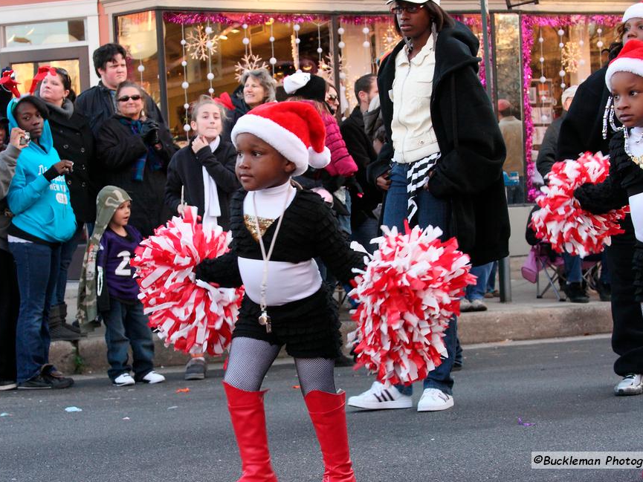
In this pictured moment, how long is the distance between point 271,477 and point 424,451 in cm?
113

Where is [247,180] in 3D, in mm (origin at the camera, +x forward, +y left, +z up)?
(4112, 287, 235)

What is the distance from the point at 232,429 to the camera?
5.60 meters

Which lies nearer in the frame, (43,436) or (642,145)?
(642,145)

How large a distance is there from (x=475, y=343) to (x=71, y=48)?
620 cm

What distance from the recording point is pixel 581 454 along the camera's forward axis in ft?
15.5

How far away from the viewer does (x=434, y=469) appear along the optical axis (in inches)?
180

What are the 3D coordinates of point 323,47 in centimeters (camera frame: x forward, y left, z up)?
(1283, -3, 235)

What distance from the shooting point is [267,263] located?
4.05 metres

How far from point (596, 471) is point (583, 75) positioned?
10242 millimetres

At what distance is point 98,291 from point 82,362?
951 mm

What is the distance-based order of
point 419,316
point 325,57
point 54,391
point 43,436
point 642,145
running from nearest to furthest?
point 419,316, point 642,145, point 43,436, point 54,391, point 325,57

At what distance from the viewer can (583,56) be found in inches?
548

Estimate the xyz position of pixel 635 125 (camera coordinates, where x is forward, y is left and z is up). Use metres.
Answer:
(4.61, -1.37, 0.50)

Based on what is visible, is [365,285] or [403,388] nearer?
[365,285]

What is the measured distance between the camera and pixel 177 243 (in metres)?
4.30

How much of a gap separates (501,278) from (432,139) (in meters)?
4.41

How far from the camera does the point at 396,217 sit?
19.0 feet

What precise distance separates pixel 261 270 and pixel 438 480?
1.18 meters

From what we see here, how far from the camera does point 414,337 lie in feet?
12.8

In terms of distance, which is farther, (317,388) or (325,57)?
(325,57)

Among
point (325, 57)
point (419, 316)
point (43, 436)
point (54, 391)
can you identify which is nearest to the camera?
point (419, 316)

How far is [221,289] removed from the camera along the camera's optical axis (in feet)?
14.2
